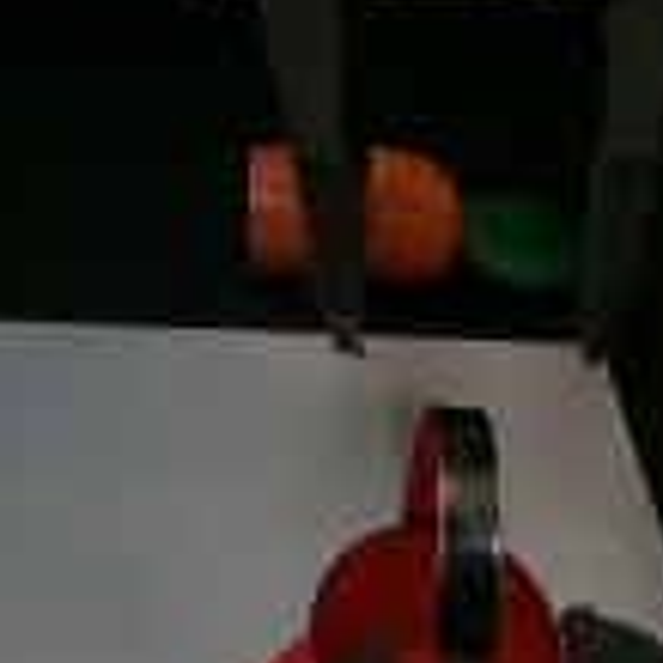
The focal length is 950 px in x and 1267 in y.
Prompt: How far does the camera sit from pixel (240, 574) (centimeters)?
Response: 28.0 cm

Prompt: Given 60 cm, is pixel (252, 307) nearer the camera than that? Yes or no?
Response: Yes

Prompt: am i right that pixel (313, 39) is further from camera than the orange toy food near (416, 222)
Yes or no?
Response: No

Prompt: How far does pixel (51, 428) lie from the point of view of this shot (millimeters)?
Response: 318 mm

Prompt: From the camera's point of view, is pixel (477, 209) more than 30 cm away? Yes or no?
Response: Yes

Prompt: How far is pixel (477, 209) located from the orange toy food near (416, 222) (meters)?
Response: 0.049 m

